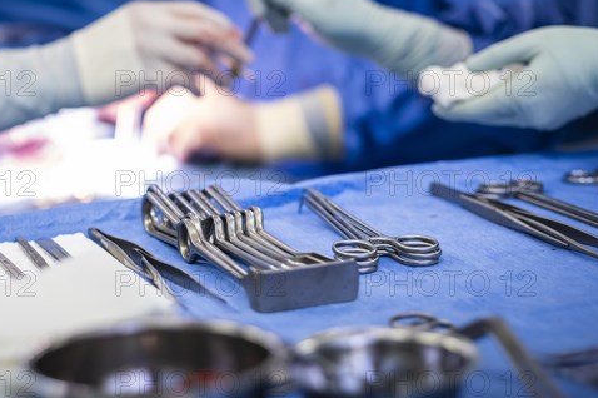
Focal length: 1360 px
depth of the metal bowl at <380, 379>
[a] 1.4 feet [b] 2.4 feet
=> b
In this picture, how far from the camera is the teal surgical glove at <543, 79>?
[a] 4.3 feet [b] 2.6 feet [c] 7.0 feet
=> a
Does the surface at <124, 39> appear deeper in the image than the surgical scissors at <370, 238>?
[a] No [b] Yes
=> b
